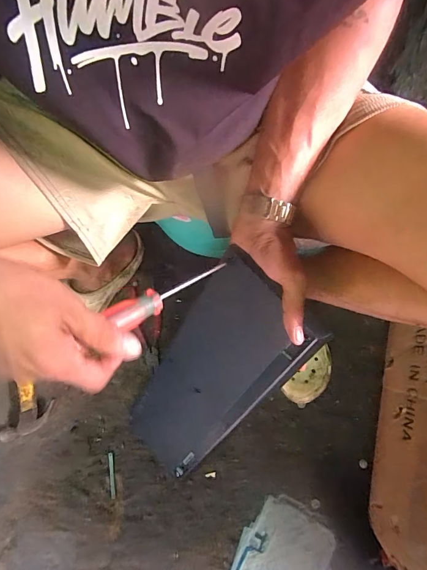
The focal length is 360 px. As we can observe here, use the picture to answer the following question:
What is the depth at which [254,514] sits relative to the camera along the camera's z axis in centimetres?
59.2

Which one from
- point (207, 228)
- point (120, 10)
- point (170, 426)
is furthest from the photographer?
point (207, 228)

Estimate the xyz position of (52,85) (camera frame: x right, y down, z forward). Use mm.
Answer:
(-116, -145, 258)

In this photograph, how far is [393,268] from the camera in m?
0.330

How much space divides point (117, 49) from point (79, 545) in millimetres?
702

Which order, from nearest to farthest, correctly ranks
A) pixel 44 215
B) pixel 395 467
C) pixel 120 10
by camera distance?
1. pixel 120 10
2. pixel 44 215
3. pixel 395 467

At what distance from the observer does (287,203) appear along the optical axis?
1.171ft

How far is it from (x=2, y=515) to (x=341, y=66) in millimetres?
809

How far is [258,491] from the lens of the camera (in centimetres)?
60.0

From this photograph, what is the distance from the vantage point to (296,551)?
0.571 m

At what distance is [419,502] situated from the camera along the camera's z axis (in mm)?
395

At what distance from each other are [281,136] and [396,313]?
209 millimetres

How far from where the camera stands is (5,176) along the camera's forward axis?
36.4cm

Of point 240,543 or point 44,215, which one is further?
point 240,543

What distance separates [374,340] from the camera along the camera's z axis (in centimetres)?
64.4

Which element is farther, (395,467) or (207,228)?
(207,228)

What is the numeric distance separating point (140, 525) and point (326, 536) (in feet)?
0.984

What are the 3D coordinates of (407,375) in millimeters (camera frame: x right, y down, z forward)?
(269, 124, 492)

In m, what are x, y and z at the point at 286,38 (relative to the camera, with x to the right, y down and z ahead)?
(0.051, -0.172, 0.243)

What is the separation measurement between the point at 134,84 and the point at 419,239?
0.882 ft

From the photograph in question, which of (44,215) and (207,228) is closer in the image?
(44,215)

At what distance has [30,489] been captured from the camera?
638 millimetres

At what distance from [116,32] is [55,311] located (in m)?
0.203
